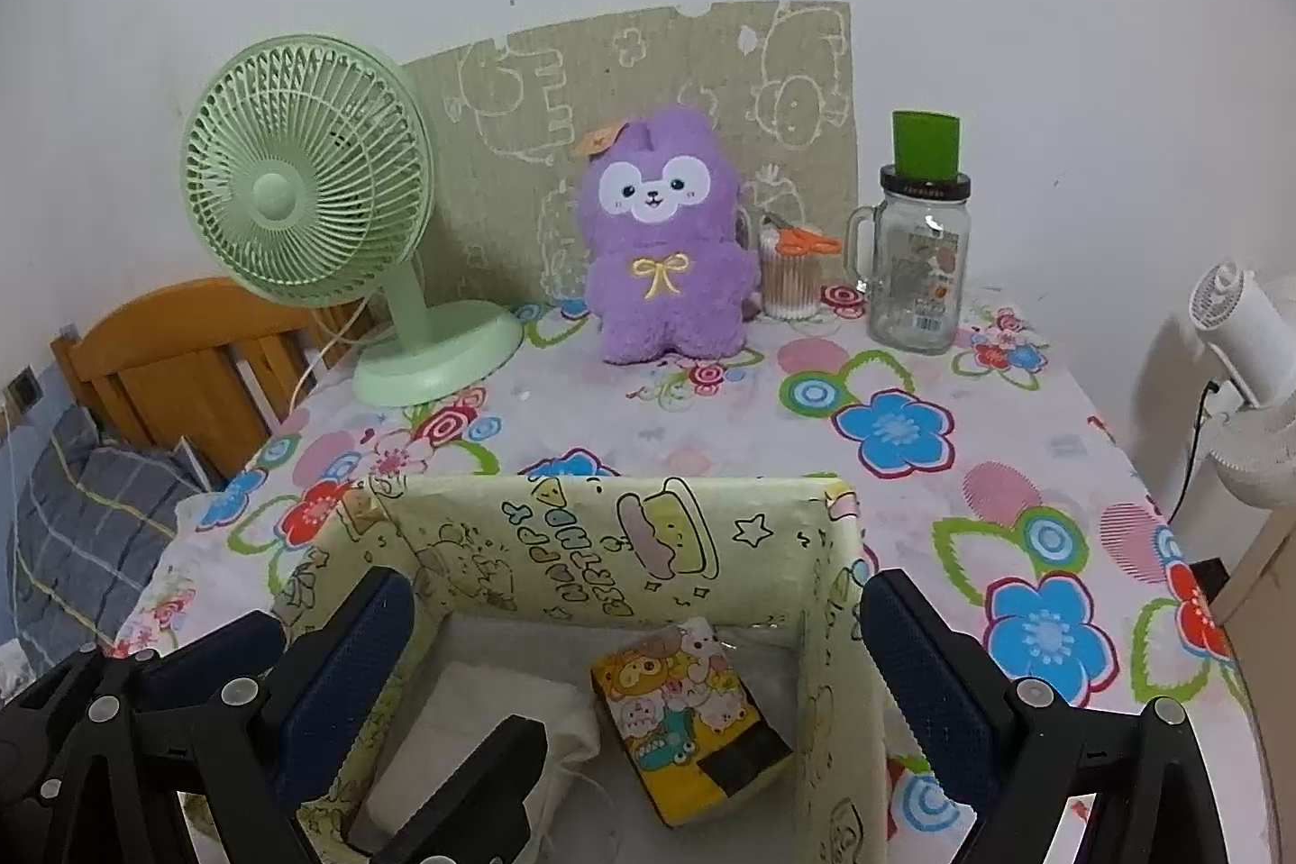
Operator: If this photo were turned upside down, which would then appear higher in it: the purple plush rabbit or the green desk fan?
Robot: the purple plush rabbit
Operator: Looking at this photo, which side of the green desk fan holds the purple plush rabbit, left or right?
Robot: right
Operator: If your gaze crosses the photo side to side and lands on the green desk fan later than the purple plush rabbit, which edge is it heading toward, left or right?
Robot: left
